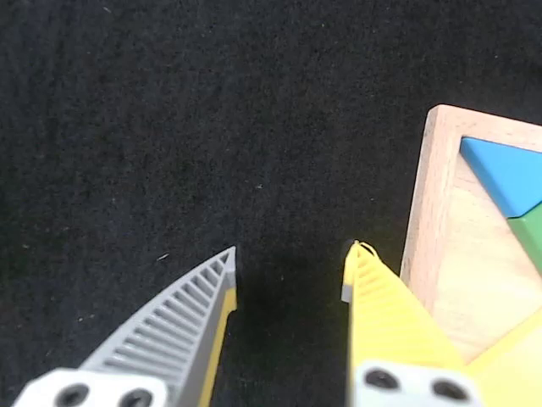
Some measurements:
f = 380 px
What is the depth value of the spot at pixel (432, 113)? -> 145 millimeters
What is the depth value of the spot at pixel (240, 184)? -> 140 millimeters
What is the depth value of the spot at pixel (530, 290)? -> 144 millimeters
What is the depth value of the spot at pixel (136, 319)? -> 93 millimeters
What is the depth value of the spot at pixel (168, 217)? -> 137 millimeters
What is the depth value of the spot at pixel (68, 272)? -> 133 millimeters
